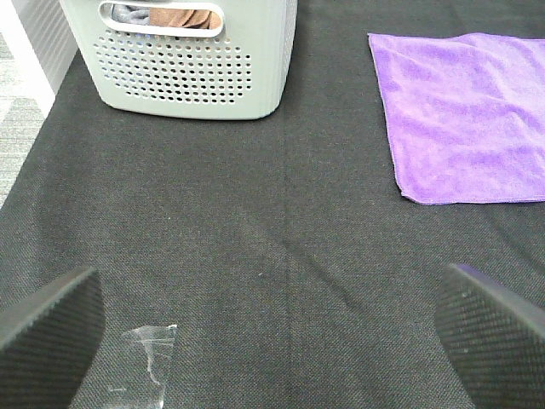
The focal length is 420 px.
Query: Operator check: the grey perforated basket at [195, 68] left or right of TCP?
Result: left
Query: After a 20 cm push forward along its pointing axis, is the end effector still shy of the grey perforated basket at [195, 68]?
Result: yes
